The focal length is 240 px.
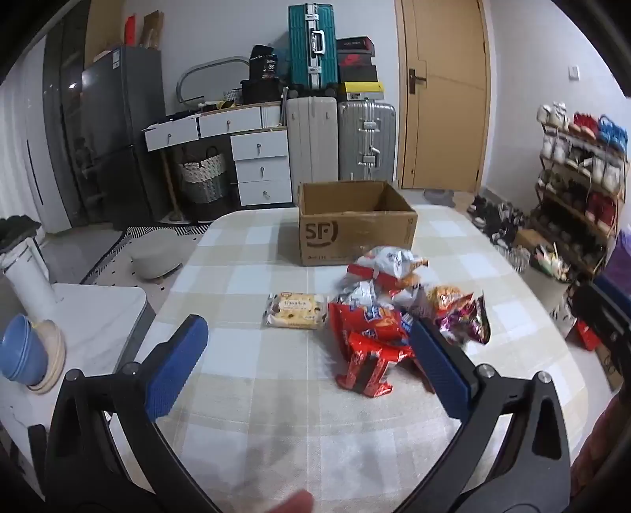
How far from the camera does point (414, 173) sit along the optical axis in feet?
6.647

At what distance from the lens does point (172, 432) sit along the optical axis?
20.2 cm

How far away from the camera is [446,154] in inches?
74.87

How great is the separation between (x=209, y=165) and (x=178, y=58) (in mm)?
1179

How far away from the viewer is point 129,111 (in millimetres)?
1211

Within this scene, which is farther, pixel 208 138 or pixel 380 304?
pixel 208 138

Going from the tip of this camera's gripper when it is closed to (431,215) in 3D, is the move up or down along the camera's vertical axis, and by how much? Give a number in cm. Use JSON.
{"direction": "up", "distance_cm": 12.7}

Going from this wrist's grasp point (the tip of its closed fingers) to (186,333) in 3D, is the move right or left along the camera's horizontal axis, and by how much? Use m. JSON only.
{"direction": "left", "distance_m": 0.049}

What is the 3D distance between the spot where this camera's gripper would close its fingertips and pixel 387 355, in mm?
168

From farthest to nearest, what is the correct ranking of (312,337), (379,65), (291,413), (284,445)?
(379,65), (312,337), (291,413), (284,445)

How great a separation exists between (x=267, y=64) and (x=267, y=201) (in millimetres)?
975

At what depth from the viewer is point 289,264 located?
49.3cm

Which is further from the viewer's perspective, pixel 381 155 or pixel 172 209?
pixel 172 209

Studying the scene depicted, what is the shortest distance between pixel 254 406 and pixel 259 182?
153.7cm

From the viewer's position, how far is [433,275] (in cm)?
43.2

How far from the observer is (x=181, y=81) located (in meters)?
1.520

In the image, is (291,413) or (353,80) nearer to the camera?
(291,413)

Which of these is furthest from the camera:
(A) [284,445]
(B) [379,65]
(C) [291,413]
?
(B) [379,65]

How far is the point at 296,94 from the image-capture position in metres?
1.325

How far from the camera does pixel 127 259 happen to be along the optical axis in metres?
1.386

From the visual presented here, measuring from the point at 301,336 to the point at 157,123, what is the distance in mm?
1983

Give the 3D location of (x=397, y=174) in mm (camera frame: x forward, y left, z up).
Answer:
(2045, -816, 664)

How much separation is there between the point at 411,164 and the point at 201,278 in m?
2.077

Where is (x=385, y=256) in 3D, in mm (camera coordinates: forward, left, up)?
(369, -121, -14)

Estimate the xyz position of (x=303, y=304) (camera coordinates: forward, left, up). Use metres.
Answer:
(0.381, 0.008, -0.091)

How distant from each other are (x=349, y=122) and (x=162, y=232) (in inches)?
51.72

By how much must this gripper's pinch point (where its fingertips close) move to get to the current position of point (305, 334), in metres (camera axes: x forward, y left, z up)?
(0.216, 0.005, -0.096)
